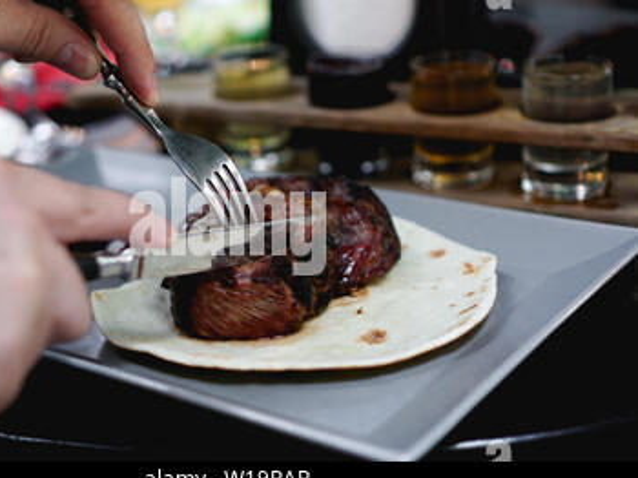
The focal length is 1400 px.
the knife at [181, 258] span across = 1.7cm.
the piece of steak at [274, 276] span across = 7.5cm.
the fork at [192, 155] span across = 2.1cm.
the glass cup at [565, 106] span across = 5.2cm.
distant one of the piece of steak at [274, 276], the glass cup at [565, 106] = The glass cup.
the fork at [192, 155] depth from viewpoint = 75.4cm.
